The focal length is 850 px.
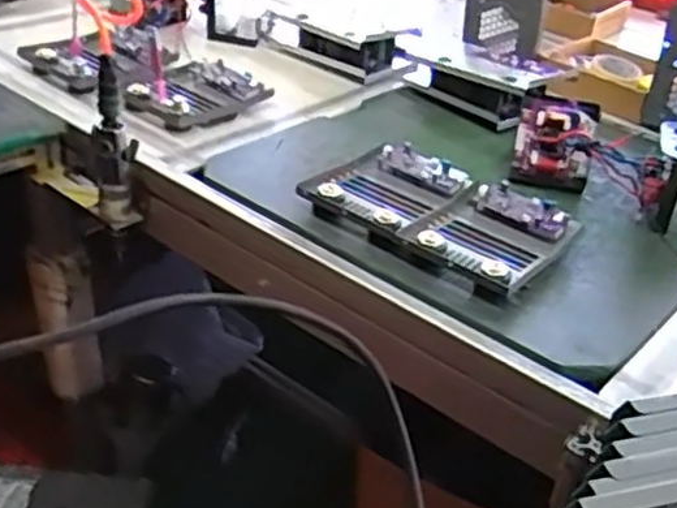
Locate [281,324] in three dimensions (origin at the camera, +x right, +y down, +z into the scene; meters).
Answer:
(-0.110, 0.140, 1.683)

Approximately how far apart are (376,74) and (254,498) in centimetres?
91.4

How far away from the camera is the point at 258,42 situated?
148.2cm

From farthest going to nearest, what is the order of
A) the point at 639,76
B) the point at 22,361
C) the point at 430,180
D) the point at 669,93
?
the point at 22,361 > the point at 639,76 > the point at 669,93 > the point at 430,180

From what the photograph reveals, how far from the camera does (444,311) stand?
0.879 meters

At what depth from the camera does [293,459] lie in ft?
5.580

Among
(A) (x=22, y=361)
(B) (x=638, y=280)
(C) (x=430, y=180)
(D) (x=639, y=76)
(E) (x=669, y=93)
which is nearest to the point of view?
(B) (x=638, y=280)

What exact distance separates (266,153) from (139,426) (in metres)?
0.628

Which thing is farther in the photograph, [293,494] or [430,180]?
[293,494]

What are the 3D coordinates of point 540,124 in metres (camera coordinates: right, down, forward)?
(0.267, -0.171, 1.108)

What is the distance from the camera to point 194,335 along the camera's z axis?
1630 mm

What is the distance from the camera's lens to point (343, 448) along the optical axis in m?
1.648

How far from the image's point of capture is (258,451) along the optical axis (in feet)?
5.666

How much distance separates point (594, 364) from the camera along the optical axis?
31.85 inches

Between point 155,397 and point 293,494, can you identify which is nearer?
point 155,397

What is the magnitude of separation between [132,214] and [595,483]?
2.581ft

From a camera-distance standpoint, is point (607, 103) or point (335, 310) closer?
point (335, 310)

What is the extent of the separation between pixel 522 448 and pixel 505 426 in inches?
1.10

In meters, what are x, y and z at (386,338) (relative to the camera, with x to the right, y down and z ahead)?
(0.052, 0.091, 0.915)

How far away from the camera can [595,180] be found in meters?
1.097

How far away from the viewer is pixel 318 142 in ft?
3.828

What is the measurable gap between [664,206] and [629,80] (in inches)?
17.37

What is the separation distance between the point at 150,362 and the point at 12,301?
313mm
